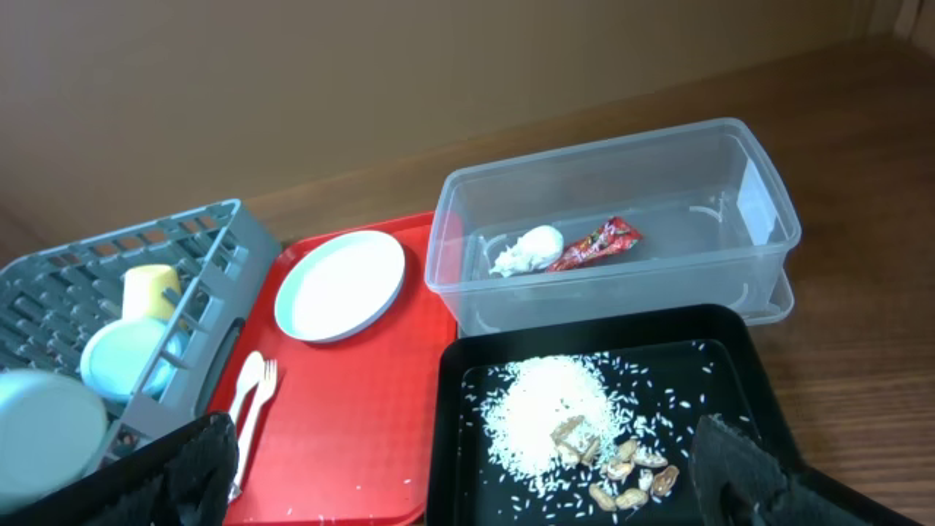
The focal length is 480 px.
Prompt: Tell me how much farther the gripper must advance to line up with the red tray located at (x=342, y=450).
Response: 27.5 cm

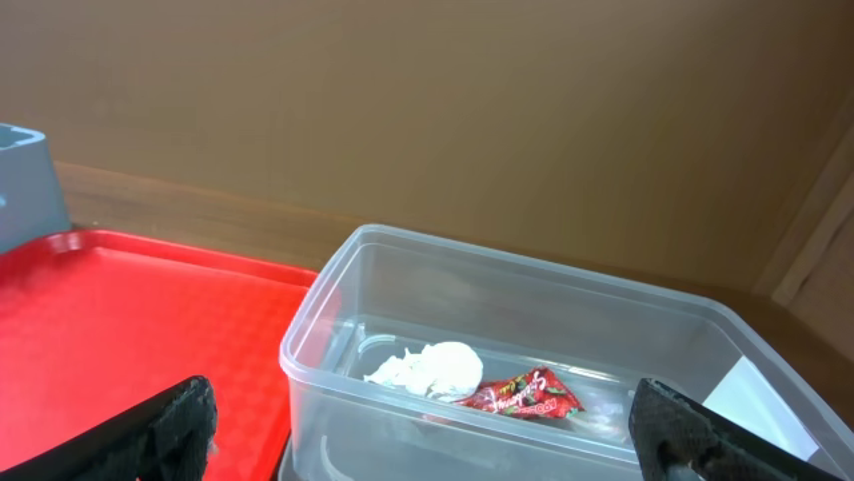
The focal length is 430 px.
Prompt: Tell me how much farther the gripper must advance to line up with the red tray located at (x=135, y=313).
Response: 23.0 cm

